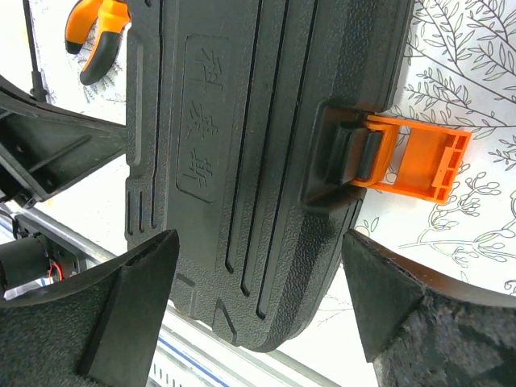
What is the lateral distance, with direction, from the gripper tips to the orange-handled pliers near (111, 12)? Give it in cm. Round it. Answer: 12 cm to the left
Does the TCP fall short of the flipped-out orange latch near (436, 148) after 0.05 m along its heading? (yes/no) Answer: no
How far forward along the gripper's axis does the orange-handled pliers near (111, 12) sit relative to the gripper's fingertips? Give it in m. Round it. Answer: 0.19 m
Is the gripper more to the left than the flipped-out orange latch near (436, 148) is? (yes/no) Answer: yes
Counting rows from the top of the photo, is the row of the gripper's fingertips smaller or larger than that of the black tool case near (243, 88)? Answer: larger
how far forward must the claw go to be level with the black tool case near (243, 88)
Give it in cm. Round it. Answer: 4 cm
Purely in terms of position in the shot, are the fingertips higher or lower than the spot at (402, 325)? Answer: higher
